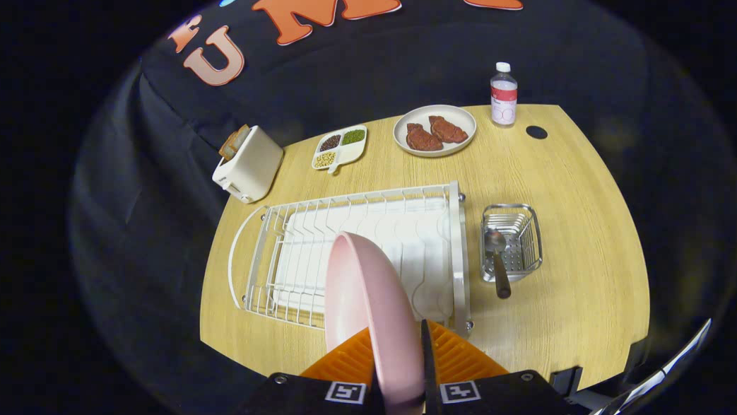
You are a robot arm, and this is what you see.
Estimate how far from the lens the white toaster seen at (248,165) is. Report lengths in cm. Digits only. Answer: 54.4
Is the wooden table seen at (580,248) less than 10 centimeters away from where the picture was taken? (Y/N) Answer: N
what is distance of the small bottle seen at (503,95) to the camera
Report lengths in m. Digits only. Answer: 0.364
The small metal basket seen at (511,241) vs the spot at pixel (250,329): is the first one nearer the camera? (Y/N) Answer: Y
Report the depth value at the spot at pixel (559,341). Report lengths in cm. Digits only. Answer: 18.9
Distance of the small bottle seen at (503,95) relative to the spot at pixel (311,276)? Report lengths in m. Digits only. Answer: 0.570
